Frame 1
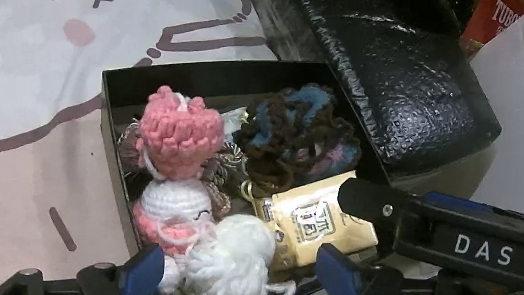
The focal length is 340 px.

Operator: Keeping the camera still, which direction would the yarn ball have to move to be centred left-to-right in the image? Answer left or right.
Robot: right
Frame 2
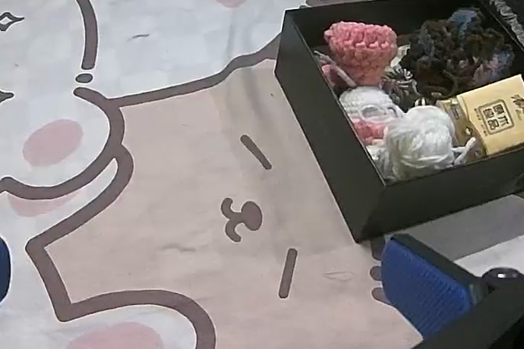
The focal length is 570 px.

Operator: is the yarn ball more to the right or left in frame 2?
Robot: right
